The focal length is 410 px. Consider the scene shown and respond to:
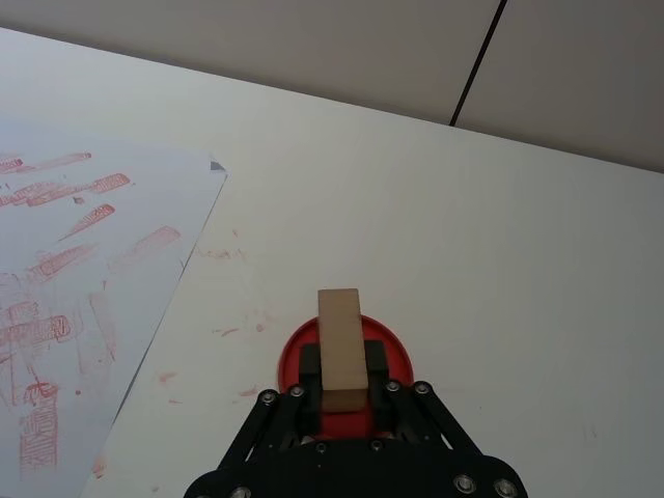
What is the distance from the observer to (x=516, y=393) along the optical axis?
8.23 inches

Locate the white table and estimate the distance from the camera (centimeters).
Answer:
[498, 260], 26.2 centimeters

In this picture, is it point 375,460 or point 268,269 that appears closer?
point 375,460

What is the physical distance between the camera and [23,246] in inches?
8.66

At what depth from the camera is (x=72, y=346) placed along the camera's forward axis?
0.627ft

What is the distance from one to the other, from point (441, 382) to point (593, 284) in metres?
0.135

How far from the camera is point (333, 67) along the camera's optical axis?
32.4 centimetres

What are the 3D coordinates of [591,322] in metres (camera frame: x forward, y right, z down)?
(0.244, 0.157, 0.044)

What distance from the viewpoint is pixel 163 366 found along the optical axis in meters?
0.191

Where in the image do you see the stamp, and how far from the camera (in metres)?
(341, 348), 0.160 metres

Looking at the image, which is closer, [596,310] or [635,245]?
[596,310]

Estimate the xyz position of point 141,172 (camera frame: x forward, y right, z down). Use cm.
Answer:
(26.2, -12.2, -4.9)

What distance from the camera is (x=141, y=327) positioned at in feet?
0.662

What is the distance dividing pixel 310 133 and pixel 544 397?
0.750 feet

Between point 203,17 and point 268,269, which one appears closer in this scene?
point 268,269

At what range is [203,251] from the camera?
235 millimetres

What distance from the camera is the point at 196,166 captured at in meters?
0.272

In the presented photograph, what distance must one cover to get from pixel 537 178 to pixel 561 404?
0.573 ft

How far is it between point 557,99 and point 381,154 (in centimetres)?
14.7
